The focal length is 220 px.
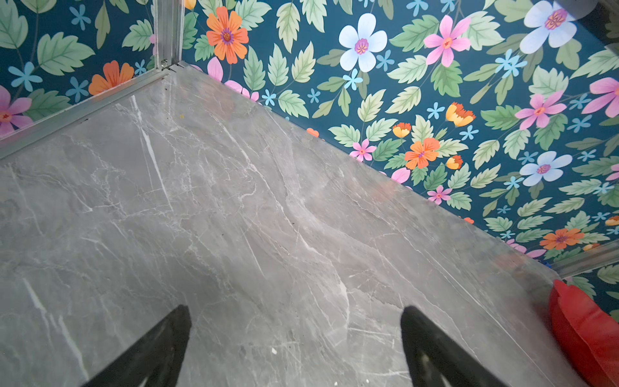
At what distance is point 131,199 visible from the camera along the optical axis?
236 millimetres

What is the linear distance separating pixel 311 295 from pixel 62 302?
22.1 centimetres

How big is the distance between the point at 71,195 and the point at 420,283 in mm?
468

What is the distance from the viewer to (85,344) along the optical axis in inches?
6.27

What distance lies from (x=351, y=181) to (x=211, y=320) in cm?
34.0

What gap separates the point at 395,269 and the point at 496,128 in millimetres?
383

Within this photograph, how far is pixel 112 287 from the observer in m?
0.186

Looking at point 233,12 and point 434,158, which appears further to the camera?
point 434,158

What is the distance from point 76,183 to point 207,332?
19.5 centimetres

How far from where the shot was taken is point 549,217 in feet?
1.870

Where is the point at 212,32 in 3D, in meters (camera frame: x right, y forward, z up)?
(-0.172, 0.438, 0.310)

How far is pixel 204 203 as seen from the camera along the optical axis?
27.2cm

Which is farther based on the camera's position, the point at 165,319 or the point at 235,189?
the point at 235,189

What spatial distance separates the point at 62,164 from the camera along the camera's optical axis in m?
0.227

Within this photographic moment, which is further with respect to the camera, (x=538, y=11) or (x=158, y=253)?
(x=538, y=11)

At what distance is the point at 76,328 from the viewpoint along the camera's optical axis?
162 mm

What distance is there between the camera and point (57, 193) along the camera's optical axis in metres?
0.209

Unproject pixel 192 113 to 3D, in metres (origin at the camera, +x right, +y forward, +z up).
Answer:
(-0.175, 0.363, 0.128)

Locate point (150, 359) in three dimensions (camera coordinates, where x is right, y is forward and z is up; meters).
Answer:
(-0.046, 0.068, -0.048)

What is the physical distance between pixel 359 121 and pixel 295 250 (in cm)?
34.4

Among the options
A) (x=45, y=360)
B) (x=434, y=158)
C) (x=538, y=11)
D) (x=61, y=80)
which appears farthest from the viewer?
(x=434, y=158)

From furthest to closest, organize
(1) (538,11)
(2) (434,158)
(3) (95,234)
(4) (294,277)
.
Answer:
1. (2) (434,158)
2. (1) (538,11)
3. (4) (294,277)
4. (3) (95,234)

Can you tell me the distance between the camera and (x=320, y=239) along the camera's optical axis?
31.8 centimetres
